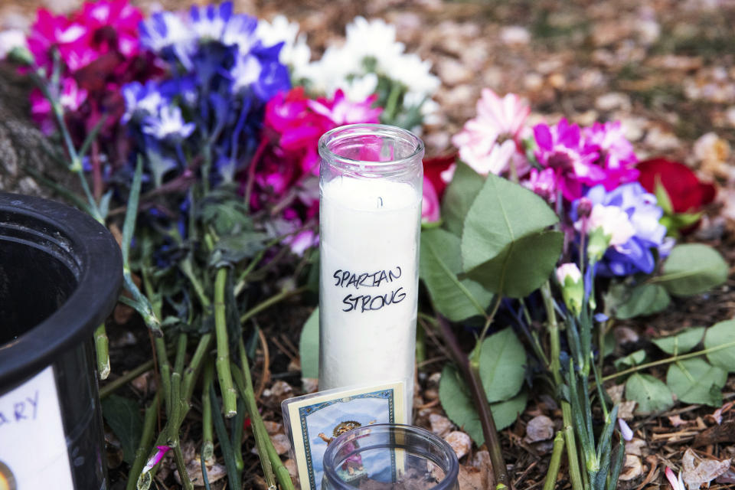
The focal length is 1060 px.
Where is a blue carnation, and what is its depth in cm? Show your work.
Pixel: (641, 226)
Opposite edges: (626, 184), (639, 272)
Size in pixels = sqrt((639 - 626)^2 + (272 - 184)^2) = 89 px
Actual size ≈ 5.9 cm
Depth = focal length * actual size / size in pixels = 1060 * 5.9 / 89 = 70.3 cm
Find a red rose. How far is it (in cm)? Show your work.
Pixel: (676, 184)
Opposite edges: (638, 163), (709, 203)
Size in pixels = sqrt((709 - 638)^2 + (203 - 163)^2) = 81 px
Actual size ≈ 6.4 cm
Depth = focal length * actual size / size in pixels = 1060 * 6.4 / 81 = 83.8 cm
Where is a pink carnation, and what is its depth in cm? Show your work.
Pixel: (494, 135)
Opposite edges: (481, 174), (508, 93)
Size in pixels = sqrt((508 - 481)^2 + (174 - 93)^2) = 85 px
Actual size ≈ 6.1 cm
Depth = focal length * actual size / size in pixels = 1060 * 6.1 / 85 = 76.1 cm
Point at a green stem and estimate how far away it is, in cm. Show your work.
Pixel: (223, 345)
Opposite edges: (219, 269), (228, 417)
Size in pixels = sqrt((228 - 219)^2 + (417 - 269)^2) = 148 px
Actual size ≈ 9.0 cm
Depth = focal length * actual size / size in pixels = 1060 * 9.0 / 148 = 64.5 cm
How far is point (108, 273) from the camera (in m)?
0.521
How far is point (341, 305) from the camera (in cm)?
60.6
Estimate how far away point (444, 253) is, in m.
0.711
